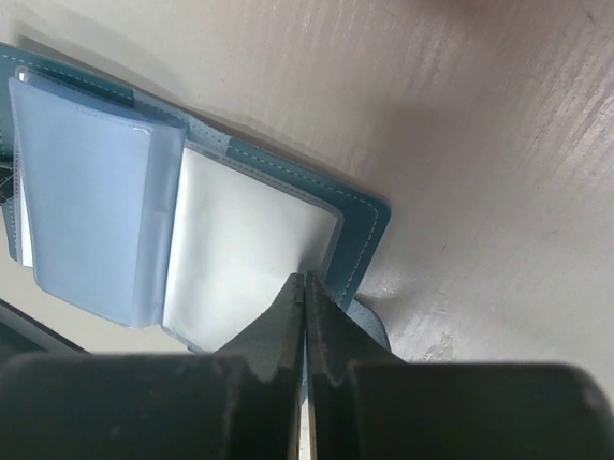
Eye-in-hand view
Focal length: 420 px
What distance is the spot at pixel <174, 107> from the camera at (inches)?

Estimated at 5.7 in.

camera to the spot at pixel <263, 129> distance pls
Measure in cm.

The camera is 13.7 cm from the spot at pixel <263, 129>.

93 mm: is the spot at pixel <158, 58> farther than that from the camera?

Yes

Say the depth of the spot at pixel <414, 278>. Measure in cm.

Estimated at 13.9 cm.

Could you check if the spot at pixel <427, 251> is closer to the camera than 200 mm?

Yes

